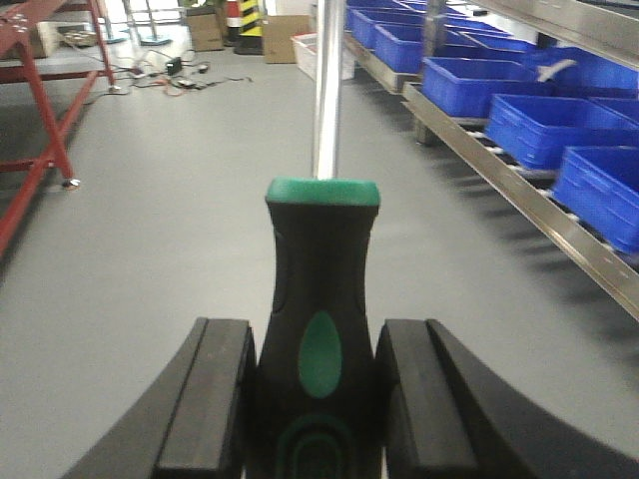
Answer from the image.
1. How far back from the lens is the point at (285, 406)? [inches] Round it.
~4 inches
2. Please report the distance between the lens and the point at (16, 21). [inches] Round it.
~76 inches
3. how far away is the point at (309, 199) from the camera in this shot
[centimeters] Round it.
~10 centimeters
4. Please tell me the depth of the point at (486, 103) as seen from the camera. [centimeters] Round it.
~210 centimeters
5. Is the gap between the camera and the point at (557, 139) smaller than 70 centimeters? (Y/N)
N
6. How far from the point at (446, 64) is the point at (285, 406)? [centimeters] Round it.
~241 centimeters
